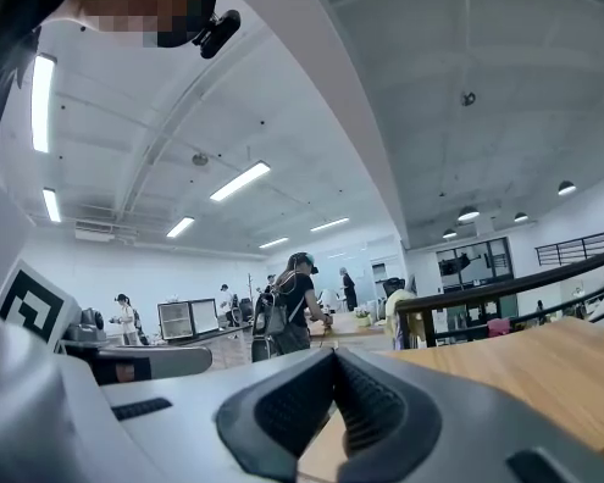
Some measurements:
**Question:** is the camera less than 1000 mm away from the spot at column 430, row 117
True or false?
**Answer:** false

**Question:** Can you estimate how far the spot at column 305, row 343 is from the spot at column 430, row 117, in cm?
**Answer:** 352.9

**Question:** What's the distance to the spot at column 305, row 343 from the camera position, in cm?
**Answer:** 121.0

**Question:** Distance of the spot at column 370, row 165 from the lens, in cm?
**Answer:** 148.1

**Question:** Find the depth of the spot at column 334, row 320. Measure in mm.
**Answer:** 2009

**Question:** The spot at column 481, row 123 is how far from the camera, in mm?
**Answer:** 2014

